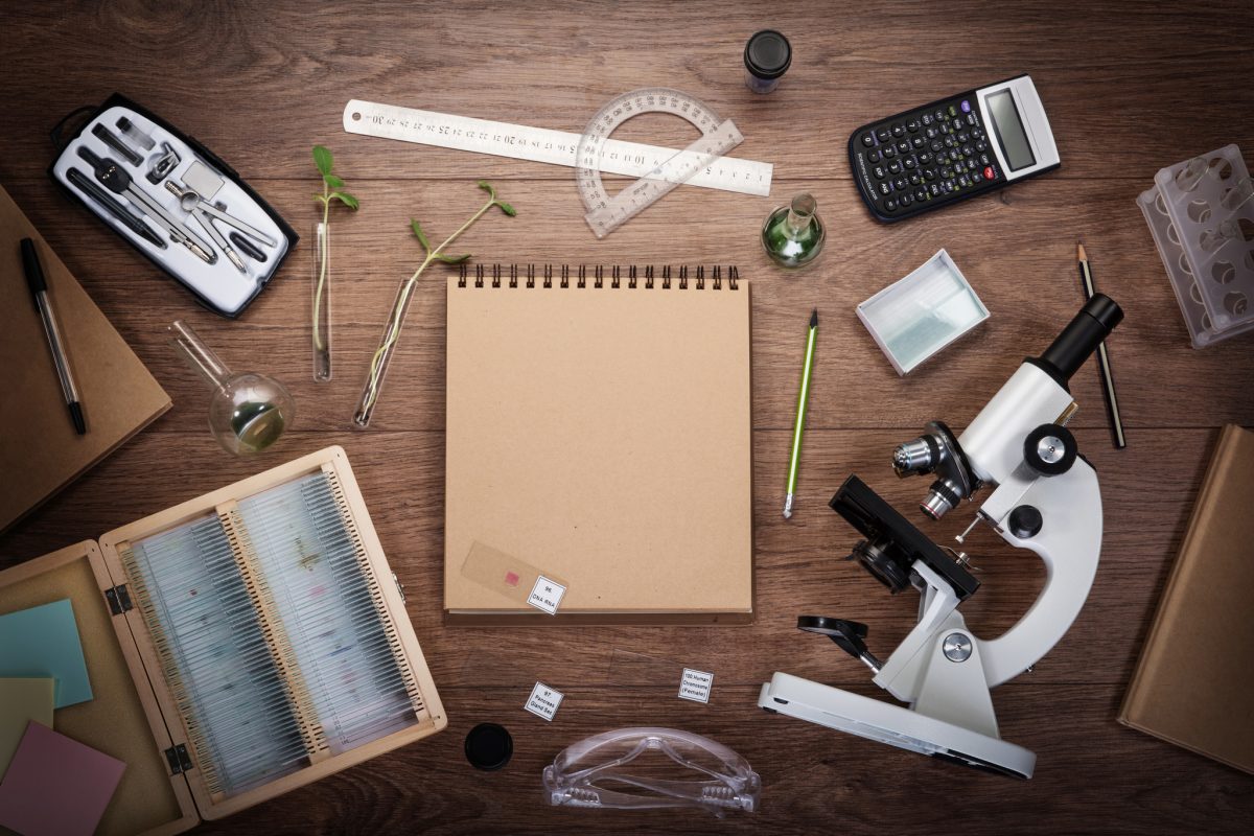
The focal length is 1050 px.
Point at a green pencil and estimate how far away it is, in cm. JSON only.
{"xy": [802, 414], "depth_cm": 76.3}
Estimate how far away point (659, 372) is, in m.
0.759
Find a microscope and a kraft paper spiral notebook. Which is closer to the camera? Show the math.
Microscope: at (942, 576), depth: about 67.0 cm
Kraft paper spiral notebook: at (600, 446), depth: about 75.4 cm
Compare the depths: 67.0 < 75.4
Closer: microscope
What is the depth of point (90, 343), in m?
0.747
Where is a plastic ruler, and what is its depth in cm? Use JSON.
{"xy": [543, 145], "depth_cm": 78.0}
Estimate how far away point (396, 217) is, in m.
0.776
